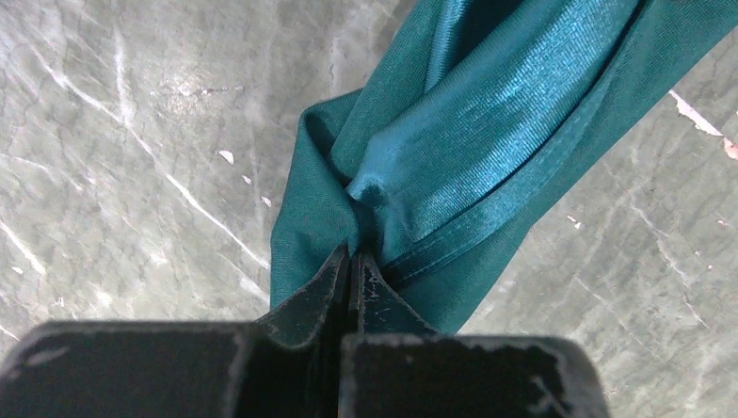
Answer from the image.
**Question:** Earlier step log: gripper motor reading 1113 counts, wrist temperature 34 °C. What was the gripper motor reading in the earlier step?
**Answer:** 1113 counts

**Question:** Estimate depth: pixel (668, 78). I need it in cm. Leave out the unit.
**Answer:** 11.6

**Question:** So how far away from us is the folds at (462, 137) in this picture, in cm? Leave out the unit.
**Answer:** 10.9

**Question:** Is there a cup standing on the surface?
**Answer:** No, there is no cup in view.

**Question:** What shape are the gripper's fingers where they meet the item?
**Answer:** They taper to narrow, pointed tips.

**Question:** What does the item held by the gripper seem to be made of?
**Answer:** It seems to be made of soft woven fabric.

